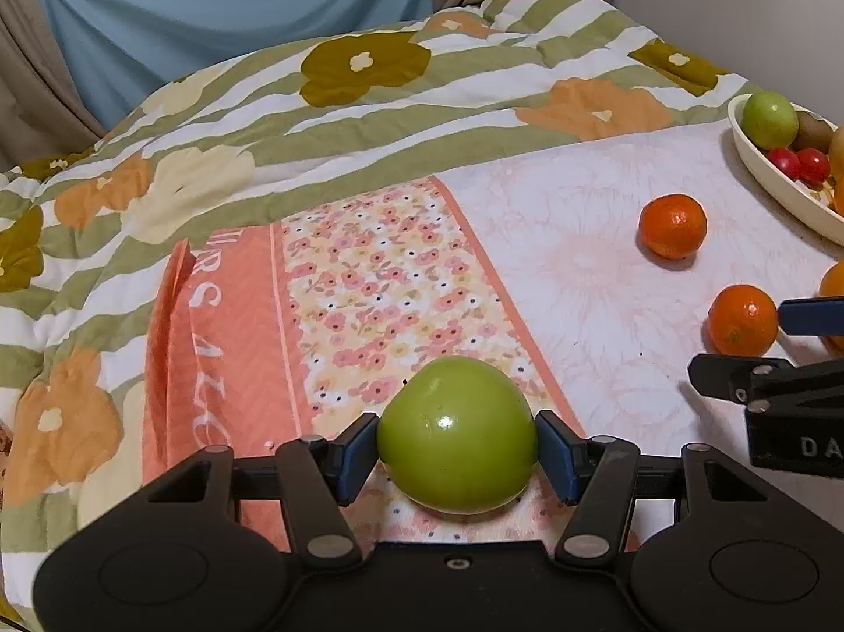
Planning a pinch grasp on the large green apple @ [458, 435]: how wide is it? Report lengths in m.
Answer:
about 0.05 m
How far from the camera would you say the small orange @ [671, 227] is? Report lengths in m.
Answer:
about 0.21 m
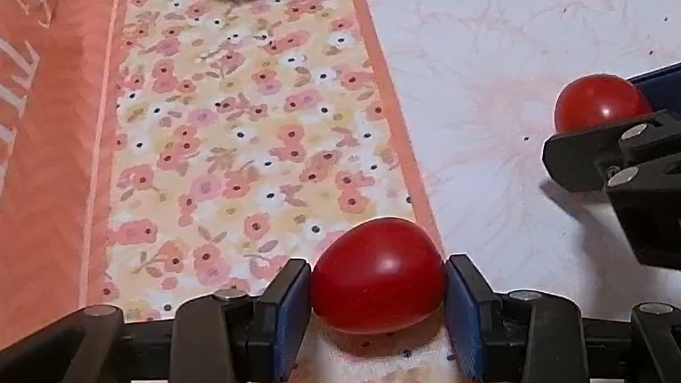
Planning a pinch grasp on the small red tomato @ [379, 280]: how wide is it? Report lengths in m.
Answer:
about 0.03 m
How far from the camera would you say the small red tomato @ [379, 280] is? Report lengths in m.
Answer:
about 0.14 m
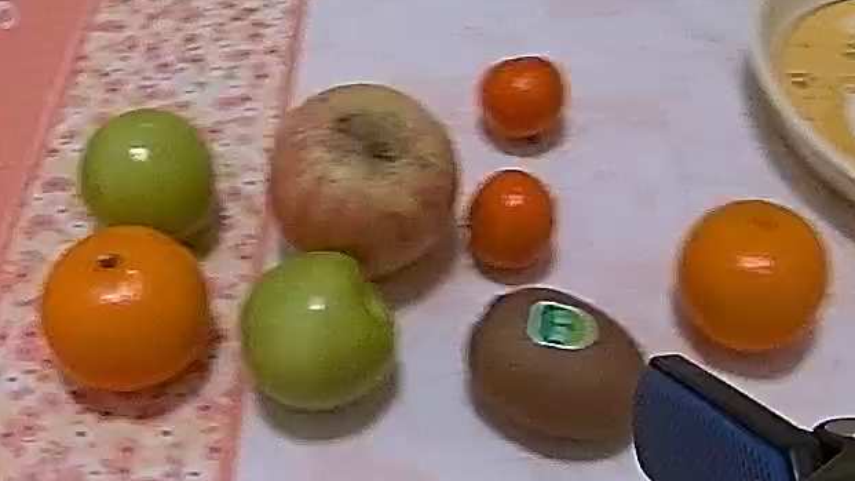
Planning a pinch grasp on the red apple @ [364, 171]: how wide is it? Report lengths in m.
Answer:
about 0.07 m
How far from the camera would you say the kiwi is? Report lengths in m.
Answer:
about 0.32 m
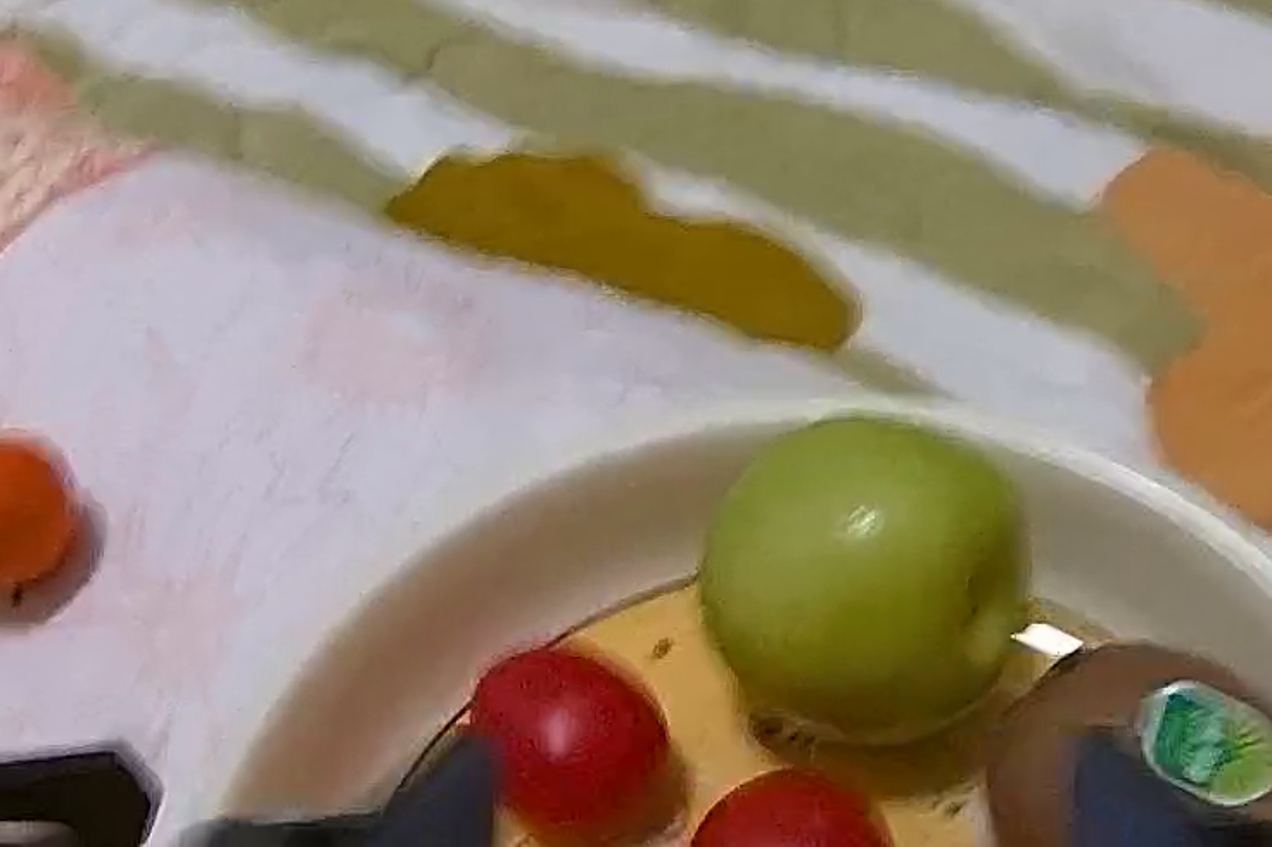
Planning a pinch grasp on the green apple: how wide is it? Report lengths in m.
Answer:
about 0.05 m
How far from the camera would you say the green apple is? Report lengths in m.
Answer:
about 0.19 m
